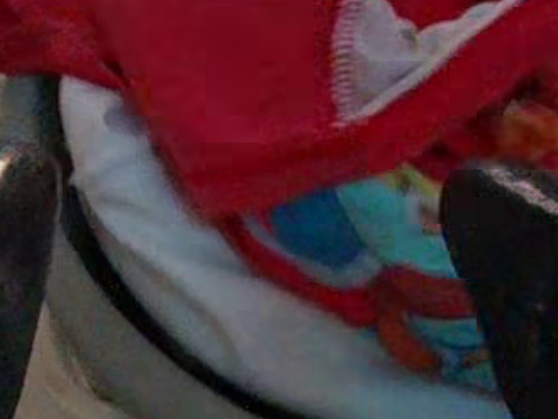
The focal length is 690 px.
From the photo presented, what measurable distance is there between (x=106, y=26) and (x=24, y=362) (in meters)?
0.154

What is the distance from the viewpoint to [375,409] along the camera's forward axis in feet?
0.649

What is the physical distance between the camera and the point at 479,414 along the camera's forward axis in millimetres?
198

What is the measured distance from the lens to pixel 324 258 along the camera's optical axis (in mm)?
198

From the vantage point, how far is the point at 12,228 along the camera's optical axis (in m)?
0.075

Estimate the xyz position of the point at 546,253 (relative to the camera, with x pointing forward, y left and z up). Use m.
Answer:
(0.079, -0.029, -0.005)

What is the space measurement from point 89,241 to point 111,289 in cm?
1.8

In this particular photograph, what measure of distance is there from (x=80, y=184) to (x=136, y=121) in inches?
1.07

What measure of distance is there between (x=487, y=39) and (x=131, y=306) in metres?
0.138

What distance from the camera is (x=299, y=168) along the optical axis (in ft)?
0.610

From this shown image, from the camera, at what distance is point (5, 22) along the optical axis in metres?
0.238

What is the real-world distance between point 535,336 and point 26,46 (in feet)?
0.682

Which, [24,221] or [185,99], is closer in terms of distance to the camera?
[24,221]

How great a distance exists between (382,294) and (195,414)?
60 mm

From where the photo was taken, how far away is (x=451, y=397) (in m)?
0.201

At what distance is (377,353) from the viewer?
20.1 cm

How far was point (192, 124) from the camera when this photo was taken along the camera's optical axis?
0.644ft

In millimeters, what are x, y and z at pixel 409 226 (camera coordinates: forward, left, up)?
(184, -34, -4)

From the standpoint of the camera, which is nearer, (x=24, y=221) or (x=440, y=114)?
(x=24, y=221)

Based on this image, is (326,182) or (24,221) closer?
(24,221)

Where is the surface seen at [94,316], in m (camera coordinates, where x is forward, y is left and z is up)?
(0.199, 0.054, -0.031)
